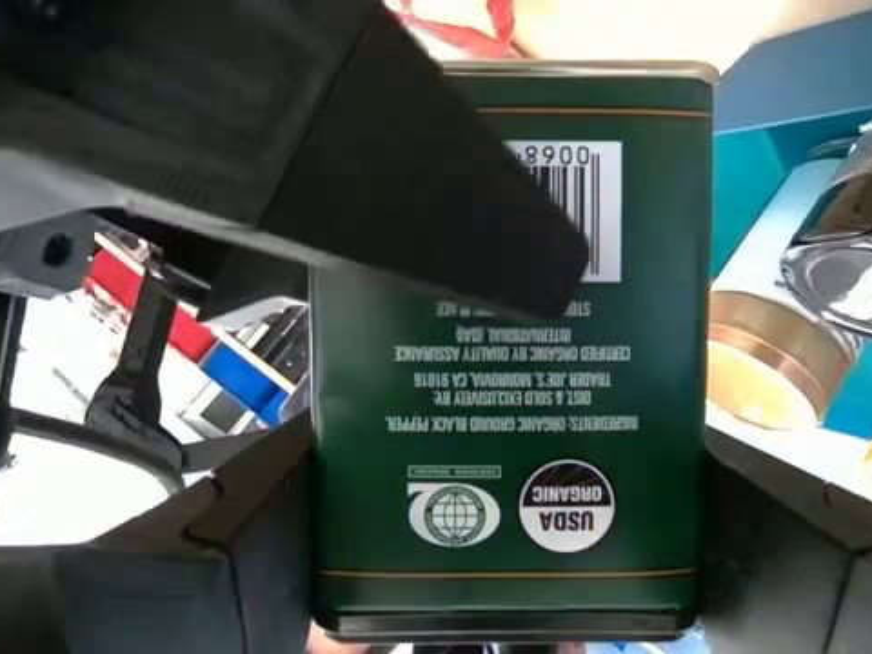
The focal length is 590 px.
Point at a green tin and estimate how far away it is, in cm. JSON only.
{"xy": [509, 427], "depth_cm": 8.0}
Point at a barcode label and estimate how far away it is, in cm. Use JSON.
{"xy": [574, 166], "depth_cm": 7.8}
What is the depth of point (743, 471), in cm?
7.7
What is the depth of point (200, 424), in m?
3.309
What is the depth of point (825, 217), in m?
0.153
